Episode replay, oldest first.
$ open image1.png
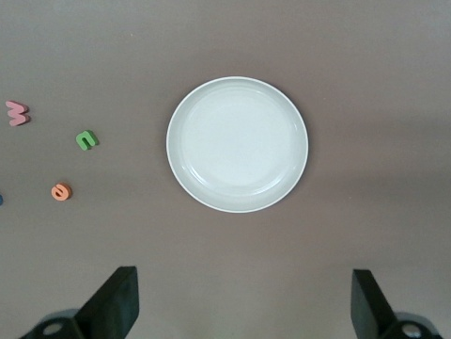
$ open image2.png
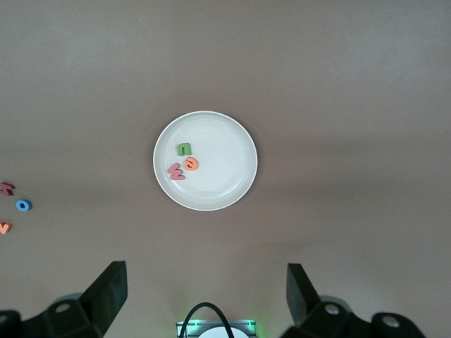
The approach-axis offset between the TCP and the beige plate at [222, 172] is 38.8 centimetres.
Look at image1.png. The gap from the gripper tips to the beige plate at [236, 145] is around 37.3 centimetres.
